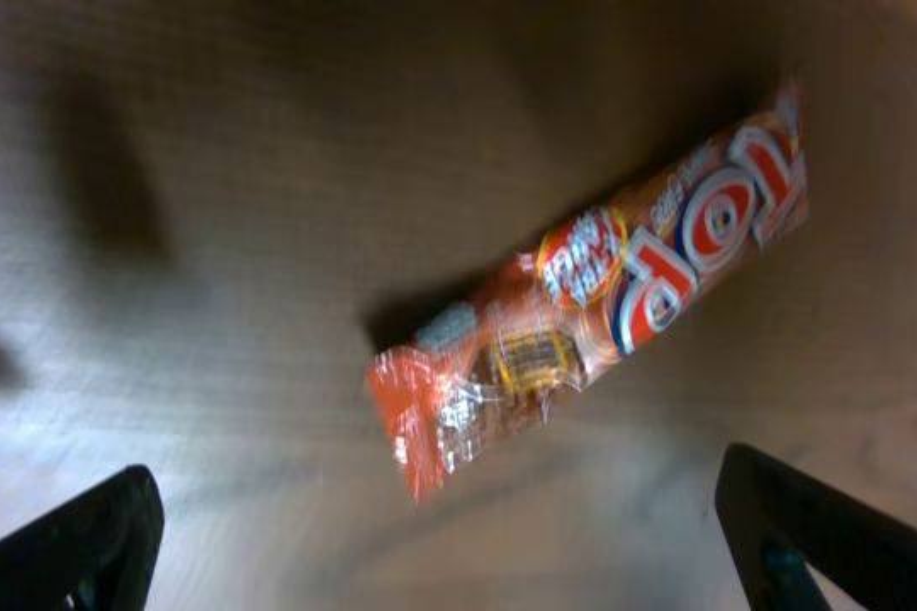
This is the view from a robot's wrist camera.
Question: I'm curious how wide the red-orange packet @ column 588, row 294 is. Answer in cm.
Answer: The red-orange packet @ column 588, row 294: about 4.3 centimetres.

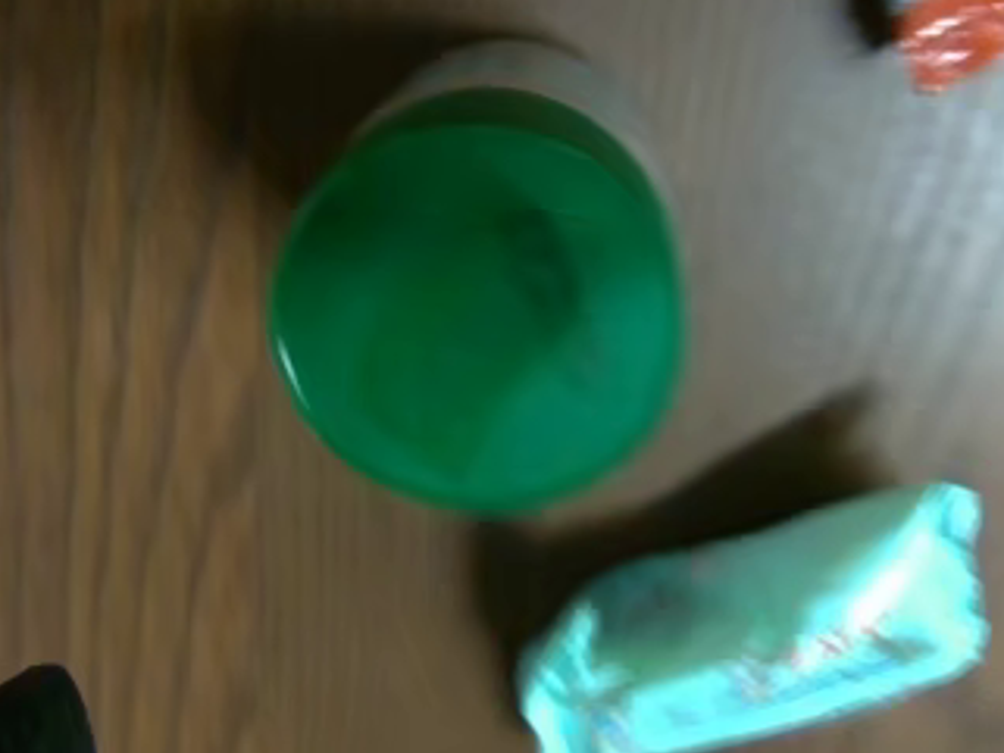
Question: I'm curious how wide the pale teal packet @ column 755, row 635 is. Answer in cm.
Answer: The pale teal packet @ column 755, row 635: about 4.7 centimetres.

